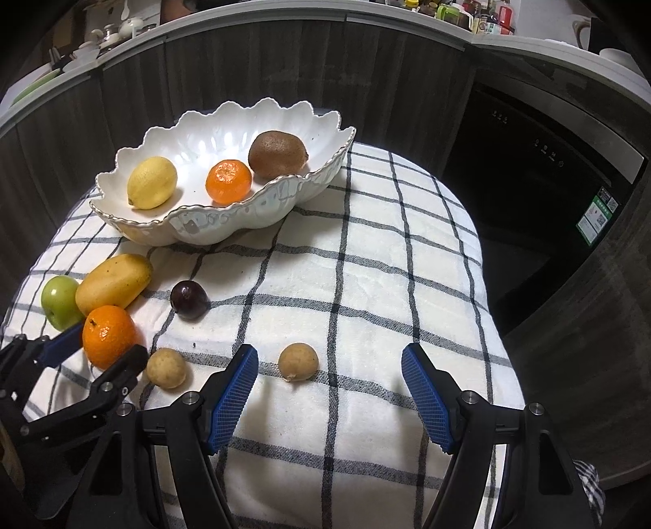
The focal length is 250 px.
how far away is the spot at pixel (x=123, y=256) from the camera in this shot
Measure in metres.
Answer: 0.154 m
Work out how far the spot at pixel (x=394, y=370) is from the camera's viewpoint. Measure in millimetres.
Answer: 152 mm
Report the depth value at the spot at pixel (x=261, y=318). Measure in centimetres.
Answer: 16.8 cm
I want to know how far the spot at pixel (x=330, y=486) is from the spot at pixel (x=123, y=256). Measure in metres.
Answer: 0.221 m
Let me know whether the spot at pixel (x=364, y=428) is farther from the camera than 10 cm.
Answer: yes
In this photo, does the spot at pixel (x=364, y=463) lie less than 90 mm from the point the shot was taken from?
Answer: no
